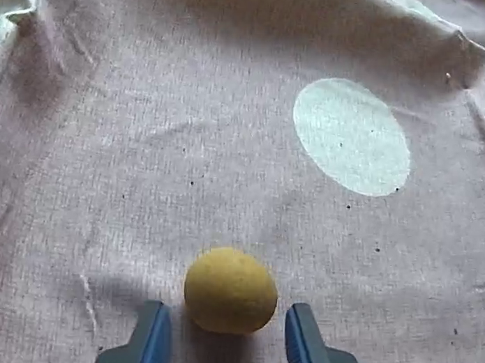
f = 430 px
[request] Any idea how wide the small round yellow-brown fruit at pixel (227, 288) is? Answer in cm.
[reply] 2.6 centimeters
